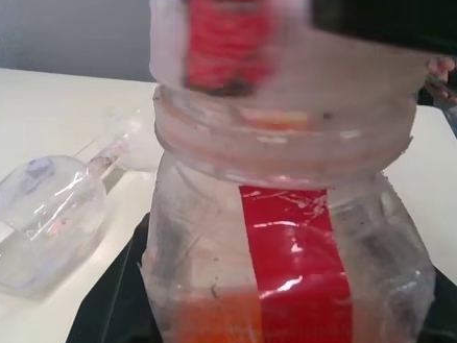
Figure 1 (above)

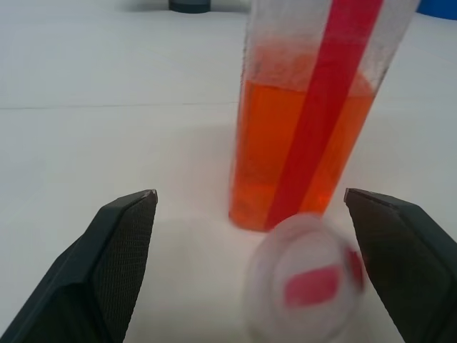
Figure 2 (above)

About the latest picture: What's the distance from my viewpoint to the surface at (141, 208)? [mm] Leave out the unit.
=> 86
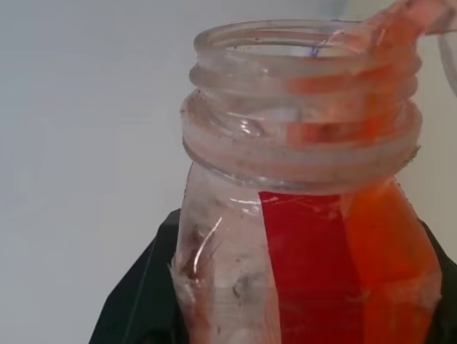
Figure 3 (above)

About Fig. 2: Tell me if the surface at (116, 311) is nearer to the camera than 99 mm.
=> yes
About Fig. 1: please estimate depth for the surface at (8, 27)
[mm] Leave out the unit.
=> 760
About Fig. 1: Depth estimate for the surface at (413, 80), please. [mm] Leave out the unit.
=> 62
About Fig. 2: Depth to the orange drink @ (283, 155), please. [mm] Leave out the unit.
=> 102
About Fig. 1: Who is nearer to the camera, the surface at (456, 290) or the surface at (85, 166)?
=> surface at (456, 290)
